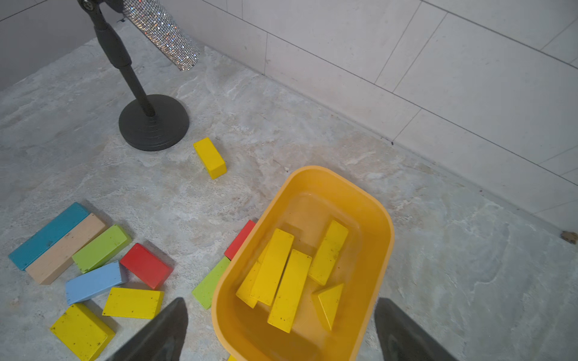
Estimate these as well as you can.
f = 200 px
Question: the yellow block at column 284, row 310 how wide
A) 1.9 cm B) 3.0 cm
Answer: B

